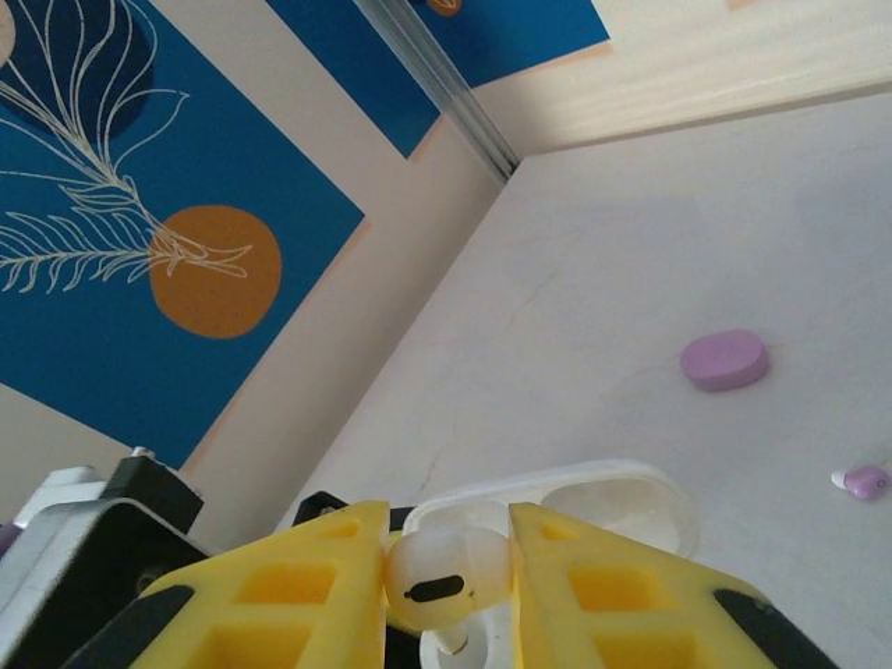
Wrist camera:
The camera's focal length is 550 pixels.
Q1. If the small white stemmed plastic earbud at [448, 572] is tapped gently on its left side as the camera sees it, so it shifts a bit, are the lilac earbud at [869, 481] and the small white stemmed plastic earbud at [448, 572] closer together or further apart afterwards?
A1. closer together

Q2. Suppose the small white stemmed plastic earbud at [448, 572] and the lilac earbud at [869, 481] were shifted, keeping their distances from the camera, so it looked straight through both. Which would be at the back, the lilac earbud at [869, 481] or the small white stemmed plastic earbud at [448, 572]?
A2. the lilac earbud

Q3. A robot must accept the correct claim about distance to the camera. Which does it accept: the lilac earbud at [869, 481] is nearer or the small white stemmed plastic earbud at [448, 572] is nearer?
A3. the small white stemmed plastic earbud is nearer

